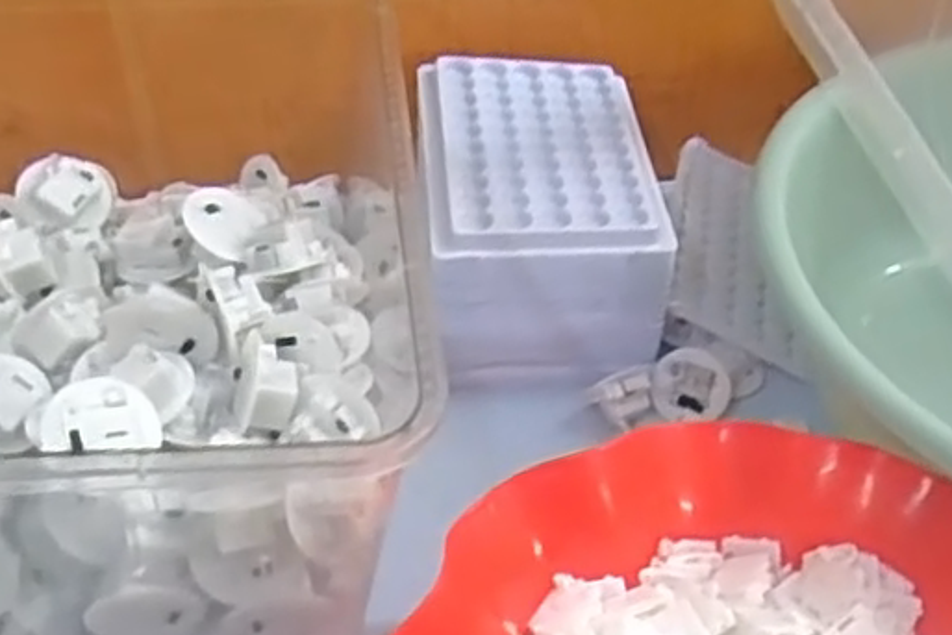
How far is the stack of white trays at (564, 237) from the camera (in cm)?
50.4
